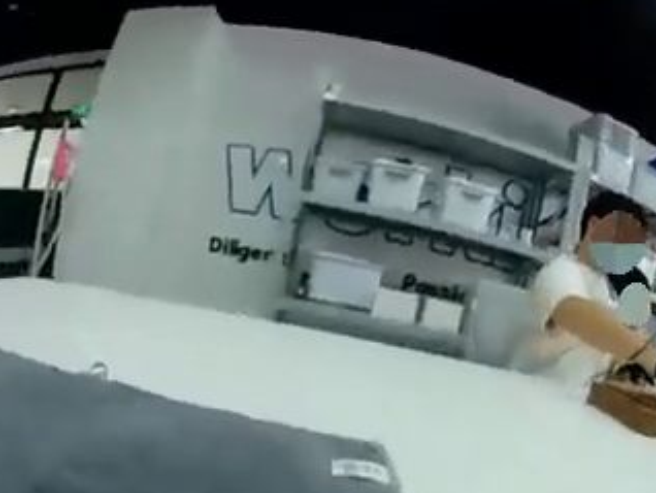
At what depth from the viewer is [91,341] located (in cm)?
61.3

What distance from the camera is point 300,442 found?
1.262ft

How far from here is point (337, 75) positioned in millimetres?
2941

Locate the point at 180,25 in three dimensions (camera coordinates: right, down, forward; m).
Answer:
(-1.096, -1.706, 2.842)

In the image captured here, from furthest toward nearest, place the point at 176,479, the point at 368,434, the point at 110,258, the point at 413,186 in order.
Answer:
1. the point at 110,258
2. the point at 413,186
3. the point at 368,434
4. the point at 176,479

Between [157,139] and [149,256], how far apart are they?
82.0cm

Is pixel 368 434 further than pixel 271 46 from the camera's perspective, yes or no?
No

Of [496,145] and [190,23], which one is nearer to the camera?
[496,145]

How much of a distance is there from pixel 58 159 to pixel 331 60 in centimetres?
196.7

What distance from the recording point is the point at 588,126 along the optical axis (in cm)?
241.0

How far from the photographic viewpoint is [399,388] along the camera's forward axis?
70.1cm

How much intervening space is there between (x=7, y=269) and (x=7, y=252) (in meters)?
0.271

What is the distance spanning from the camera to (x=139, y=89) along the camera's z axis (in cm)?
282.4

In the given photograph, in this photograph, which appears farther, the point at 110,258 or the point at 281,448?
the point at 110,258

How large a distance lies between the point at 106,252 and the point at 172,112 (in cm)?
105.9

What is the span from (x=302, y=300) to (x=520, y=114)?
2.070 meters

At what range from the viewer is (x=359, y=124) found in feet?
8.671

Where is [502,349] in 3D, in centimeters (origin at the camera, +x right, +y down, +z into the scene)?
(63.8, 36.0, 147.9)

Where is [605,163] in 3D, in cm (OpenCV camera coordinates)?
(162.8, -60.5, 225.4)

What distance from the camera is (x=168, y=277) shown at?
2.864 metres

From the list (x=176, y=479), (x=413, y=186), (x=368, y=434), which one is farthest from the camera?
(x=413, y=186)

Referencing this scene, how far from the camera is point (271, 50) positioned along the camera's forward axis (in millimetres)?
2940

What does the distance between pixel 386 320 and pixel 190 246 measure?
142.3cm
